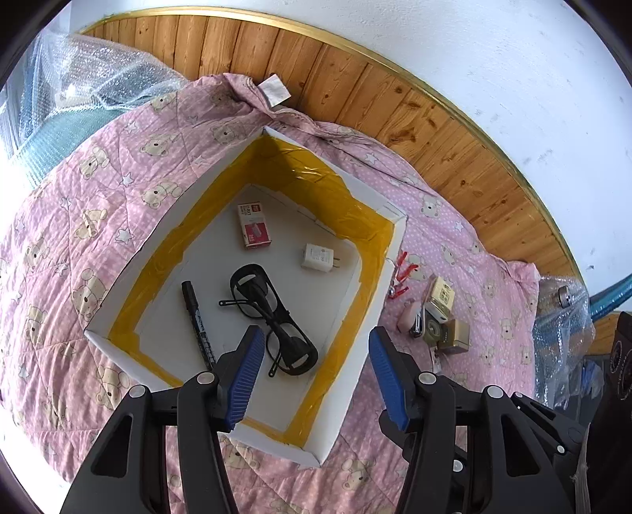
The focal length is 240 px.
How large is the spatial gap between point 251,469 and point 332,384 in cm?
16.3

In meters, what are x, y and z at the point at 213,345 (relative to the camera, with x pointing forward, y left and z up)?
(0.266, 0.124, -0.095)

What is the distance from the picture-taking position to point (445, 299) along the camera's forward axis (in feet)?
1.31

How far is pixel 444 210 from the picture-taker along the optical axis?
47.9 cm

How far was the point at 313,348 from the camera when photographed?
0.937 ft

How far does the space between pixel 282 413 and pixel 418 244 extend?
386 mm

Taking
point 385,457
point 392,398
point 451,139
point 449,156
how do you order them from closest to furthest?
1. point 392,398
2. point 385,457
3. point 451,139
4. point 449,156

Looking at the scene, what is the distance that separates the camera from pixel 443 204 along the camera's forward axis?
0.48 meters

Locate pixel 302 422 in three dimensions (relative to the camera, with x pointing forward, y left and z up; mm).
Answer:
(229, 14, -170)

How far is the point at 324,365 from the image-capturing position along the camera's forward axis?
27.7cm

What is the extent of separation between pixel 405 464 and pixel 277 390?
0.25 metres

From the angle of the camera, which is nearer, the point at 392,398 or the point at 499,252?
the point at 392,398

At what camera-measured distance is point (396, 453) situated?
11.01 inches

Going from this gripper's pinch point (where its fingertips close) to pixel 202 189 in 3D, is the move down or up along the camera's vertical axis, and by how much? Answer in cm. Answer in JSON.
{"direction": "up", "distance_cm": 11.8}

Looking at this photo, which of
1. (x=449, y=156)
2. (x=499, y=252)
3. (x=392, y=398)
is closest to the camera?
(x=392, y=398)

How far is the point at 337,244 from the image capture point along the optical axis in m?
0.39

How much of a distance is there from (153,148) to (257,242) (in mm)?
264

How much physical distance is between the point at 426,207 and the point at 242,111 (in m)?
0.45

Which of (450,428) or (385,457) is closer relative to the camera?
(450,428)

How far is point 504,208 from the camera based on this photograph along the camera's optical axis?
0.44 metres

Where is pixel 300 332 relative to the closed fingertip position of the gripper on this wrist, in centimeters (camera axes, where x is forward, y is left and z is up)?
(17.1, 1.9, -4.8)

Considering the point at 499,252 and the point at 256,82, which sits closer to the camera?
the point at 256,82

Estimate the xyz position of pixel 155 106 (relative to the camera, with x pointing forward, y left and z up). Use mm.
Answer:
(312, 307, 310)

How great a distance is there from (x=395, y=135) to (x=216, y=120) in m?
0.37

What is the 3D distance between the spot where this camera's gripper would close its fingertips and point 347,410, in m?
0.10

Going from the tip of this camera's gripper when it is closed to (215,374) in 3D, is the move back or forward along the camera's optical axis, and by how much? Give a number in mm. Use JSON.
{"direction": "back", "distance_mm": 53}

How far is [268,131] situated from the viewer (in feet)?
0.90
